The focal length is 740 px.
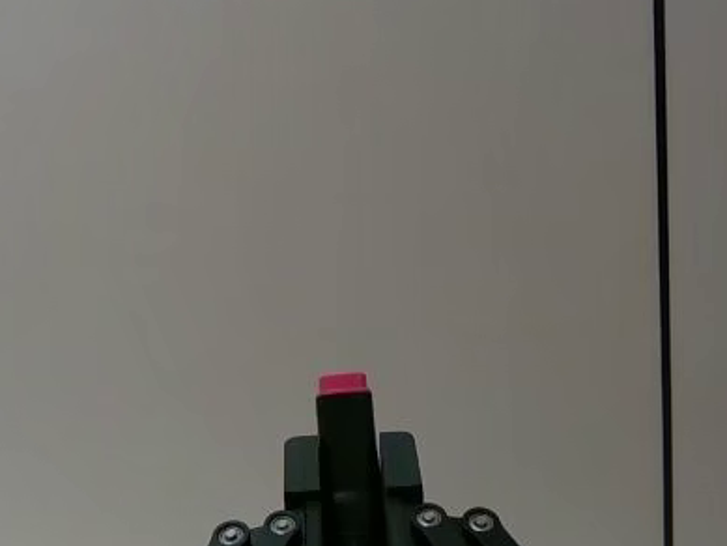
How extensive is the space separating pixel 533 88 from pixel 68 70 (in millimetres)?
217

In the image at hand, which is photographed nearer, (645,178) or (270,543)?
(270,543)

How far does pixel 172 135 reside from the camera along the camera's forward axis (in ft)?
1.13

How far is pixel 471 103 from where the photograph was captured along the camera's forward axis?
0.31 metres

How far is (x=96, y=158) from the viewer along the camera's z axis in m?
0.36

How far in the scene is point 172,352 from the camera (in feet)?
1.30

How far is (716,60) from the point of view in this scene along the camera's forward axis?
11.24 inches

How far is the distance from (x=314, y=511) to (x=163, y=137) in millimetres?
244

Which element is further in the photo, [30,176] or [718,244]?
[30,176]

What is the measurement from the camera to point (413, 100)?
316mm

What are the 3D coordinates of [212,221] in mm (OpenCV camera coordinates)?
(-75, -25, 359)

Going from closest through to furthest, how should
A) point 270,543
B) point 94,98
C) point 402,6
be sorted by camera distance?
point 270,543 < point 402,6 < point 94,98

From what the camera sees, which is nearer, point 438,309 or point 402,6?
point 402,6

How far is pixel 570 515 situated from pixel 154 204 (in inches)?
10.31

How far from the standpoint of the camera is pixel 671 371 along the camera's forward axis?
340 mm

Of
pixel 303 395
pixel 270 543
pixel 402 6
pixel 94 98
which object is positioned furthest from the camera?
pixel 303 395

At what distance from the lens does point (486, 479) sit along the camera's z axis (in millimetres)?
384

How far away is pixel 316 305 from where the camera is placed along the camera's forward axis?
0.37m

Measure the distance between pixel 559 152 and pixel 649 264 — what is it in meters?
0.06

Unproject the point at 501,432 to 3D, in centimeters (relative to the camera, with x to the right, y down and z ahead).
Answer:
(6.8, 7.9, 37.2)

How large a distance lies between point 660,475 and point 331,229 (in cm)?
19.7

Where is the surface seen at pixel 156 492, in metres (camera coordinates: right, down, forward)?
(-0.123, 0.130, 0.437)

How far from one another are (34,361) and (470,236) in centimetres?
26.1
